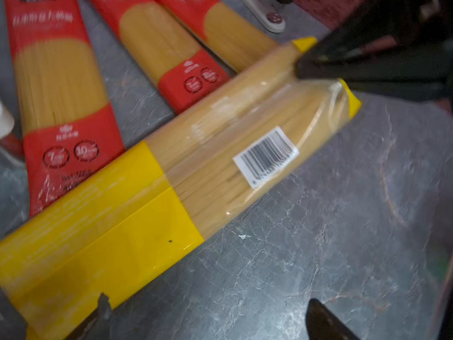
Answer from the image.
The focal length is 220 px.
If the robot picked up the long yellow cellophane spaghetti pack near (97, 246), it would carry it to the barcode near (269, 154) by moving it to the right in the frame.
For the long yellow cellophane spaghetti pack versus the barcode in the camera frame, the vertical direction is down.
